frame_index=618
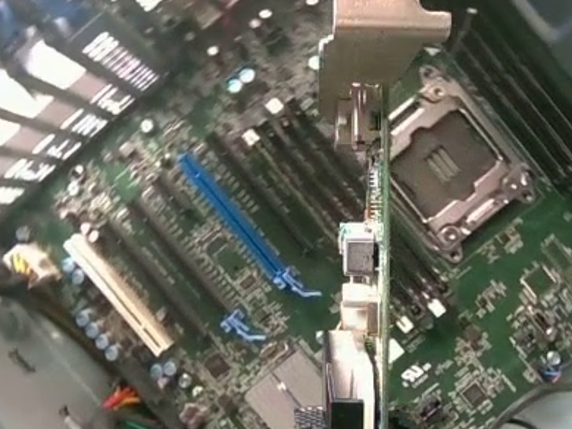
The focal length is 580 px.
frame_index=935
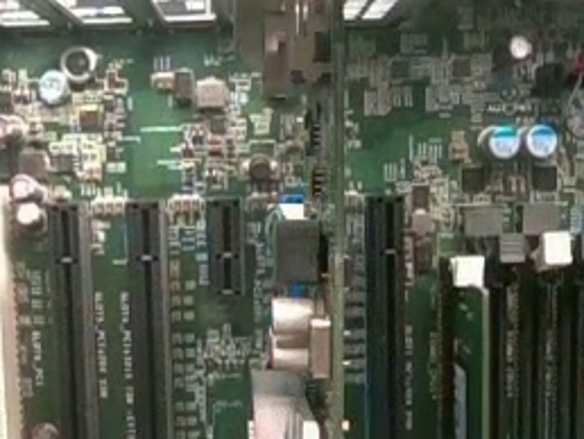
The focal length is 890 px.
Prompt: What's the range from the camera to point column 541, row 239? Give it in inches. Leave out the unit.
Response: 9

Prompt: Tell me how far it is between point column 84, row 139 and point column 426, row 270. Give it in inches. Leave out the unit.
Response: 4

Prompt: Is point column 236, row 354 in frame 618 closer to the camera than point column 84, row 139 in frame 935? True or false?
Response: false

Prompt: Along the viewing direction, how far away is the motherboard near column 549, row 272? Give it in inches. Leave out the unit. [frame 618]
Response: 13

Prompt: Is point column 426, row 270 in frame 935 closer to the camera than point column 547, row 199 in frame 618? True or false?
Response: true

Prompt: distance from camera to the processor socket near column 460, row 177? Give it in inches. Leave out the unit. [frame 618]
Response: 13

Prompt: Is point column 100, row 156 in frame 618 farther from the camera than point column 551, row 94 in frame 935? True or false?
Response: true

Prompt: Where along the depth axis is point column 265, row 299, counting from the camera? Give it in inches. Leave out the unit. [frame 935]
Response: 9

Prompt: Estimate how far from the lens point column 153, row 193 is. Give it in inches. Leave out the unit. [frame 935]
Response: 9

